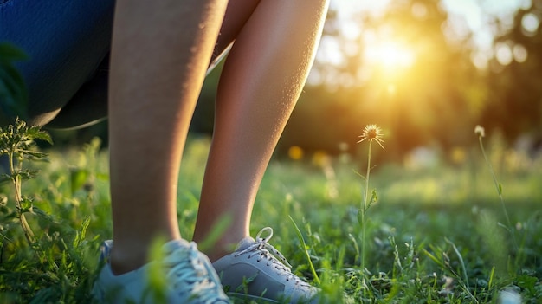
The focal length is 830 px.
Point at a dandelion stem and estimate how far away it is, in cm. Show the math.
Location: (364, 213)
Edges: (363, 270), (370, 140)
Apparent size = √((370 − 363)² + (270 − 140)²) = 130 px
True size ≈ 23.0 cm
Depth = focal length × true size / apparent size = 830 × 23.0 / 130 = 146.8 cm
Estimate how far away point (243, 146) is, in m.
1.43
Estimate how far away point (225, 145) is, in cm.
142.9
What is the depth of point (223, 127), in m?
1.44
